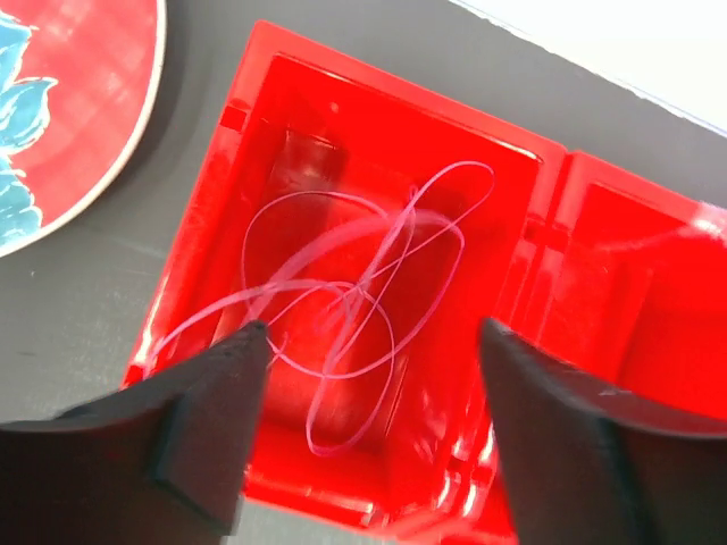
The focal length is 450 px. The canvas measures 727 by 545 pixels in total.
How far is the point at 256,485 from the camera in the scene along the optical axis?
0.588 feet

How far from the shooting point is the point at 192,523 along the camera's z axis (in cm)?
8.7

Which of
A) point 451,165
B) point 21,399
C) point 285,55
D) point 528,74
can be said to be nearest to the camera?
point 285,55

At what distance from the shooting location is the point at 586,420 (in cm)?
7.1

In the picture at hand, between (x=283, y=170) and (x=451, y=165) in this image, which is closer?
(x=451, y=165)

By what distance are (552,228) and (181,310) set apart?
0.132 metres

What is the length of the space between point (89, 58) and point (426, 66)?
0.161m

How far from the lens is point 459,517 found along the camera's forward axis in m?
0.159

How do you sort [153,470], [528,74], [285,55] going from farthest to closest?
[528,74]
[285,55]
[153,470]

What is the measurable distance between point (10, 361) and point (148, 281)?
0.072 m

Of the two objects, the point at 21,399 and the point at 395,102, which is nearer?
the point at 395,102

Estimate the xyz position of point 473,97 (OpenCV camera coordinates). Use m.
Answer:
(0.056, -0.095, 0.238)

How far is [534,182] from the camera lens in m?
0.160

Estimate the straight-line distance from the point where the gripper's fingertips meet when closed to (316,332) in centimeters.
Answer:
8.0

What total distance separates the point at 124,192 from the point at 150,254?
3.2 centimetres

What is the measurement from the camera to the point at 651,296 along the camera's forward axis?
236mm

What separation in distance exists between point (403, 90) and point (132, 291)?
0.158 meters

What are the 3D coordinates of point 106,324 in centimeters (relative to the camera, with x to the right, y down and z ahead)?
(-12.7, 2.5, 21.2)

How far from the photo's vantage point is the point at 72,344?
21.0cm

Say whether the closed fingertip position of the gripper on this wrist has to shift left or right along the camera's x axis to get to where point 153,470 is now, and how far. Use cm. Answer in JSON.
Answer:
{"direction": "left", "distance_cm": 3.6}

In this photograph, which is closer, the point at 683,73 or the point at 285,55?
the point at 285,55

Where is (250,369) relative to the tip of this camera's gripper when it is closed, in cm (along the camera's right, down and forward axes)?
(-3.4, 0.8, -2.5)

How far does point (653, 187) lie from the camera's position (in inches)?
6.50

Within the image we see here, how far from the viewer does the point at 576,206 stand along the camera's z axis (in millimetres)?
161

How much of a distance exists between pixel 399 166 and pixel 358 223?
1.43 inches

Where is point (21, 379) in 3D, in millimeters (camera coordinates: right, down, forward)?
(-165, 50, 207)

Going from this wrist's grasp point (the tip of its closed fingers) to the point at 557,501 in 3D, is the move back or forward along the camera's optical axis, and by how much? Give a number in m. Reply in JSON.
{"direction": "back", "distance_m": 0.066}
